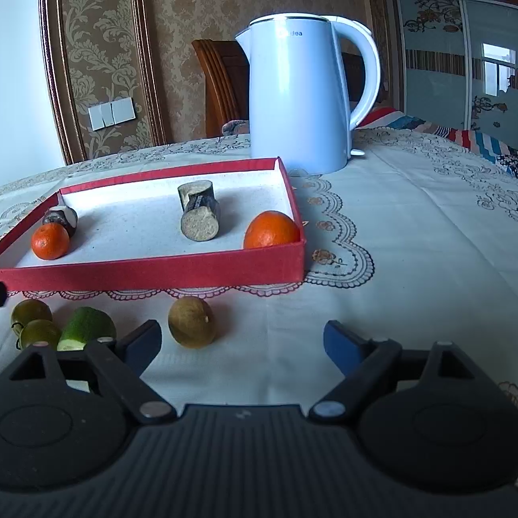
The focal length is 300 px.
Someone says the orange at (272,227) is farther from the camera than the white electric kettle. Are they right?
no

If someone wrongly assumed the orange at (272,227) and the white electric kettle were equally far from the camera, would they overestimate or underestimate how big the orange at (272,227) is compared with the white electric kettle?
overestimate

